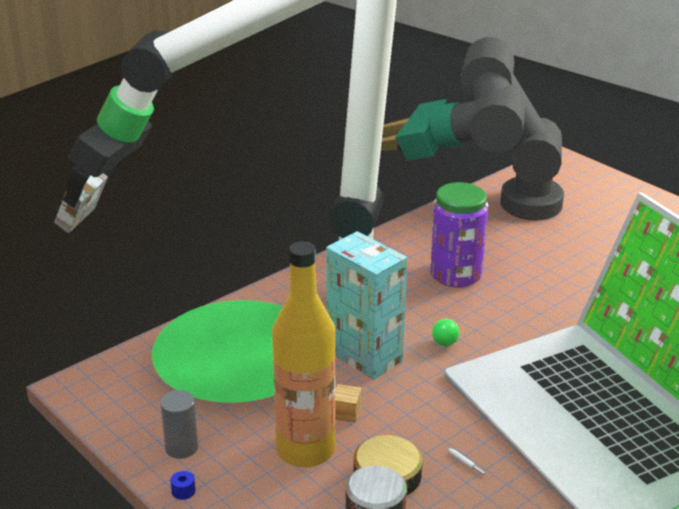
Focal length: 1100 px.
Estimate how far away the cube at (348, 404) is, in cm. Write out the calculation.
Physical size ≈ 4.6 cm
Edge pixels: (348, 386), (348, 421)
Size in the image = 421 − 386 = 35 px
Depth = focal length × physical size ÷ size in the image = 1100 × 4.6 ÷ 35 = 144.6 cm
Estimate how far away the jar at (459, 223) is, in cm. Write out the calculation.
Physical size ≈ 16.3 cm
Edge pixels: (455, 287), (462, 183)
Size in the image = √((462 − 455)² + (287 − 183)²) = 104 px
Depth = focal length × physical size ÷ size in the image = 1100 × 16.3 ÷ 104 = 172.4 cm
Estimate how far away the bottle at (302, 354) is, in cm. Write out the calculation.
Physical size ≈ 7.4 cm
Edge pixels: (272, 354), (334, 354)
Size in the image = 334 − 272 = 62 px
Depth = focal length × physical size ÷ size in the image = 1100 × 7.4 ÷ 62 = 131.3 cm
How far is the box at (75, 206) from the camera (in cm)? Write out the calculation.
Physical size ≈ 10.7 cm
Edge pixels: (57, 224), (107, 177)
Size in the image = √((107 − 57)² + (224 − 177)²) = 69 px
Depth = focal length × physical size ÷ size in the image = 1100 × 10.7 ÷ 69 = 170.6 cm
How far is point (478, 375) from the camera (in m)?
1.52
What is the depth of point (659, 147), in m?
4.08
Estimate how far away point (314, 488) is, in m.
1.35
